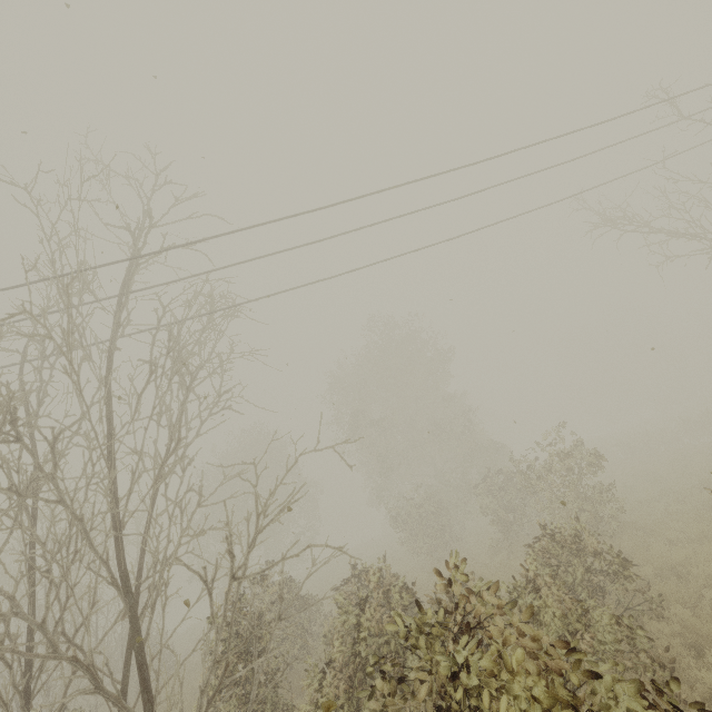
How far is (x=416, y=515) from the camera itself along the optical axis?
1975cm

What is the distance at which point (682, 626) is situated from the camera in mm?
6422

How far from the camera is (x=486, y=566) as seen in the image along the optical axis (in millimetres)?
14977

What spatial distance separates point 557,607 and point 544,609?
0.33 m

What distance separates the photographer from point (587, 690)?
3.15m

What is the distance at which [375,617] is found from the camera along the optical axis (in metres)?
6.37

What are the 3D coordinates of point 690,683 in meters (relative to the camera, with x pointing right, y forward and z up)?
(5.48, 5.83, -5.37)

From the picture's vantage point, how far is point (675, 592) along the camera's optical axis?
772 centimetres

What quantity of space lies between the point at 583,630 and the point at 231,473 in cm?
3214

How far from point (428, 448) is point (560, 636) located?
2219cm

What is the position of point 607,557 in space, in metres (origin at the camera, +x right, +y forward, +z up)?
(8.12, 11.48, -6.51)

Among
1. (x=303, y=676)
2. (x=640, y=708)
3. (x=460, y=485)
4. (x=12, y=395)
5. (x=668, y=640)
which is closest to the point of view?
(x=640, y=708)

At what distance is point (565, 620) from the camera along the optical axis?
561 cm

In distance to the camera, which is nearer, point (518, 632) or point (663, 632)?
point (518, 632)

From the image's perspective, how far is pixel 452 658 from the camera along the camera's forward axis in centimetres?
312

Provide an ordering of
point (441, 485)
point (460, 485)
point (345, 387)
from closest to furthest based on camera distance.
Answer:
point (460, 485) → point (441, 485) → point (345, 387)

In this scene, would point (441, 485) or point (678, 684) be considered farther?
point (441, 485)

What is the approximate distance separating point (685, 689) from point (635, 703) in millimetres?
4303

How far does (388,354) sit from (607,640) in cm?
2548

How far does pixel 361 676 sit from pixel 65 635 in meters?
4.94

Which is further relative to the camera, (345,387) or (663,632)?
(345,387)

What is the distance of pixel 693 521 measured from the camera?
36.0ft
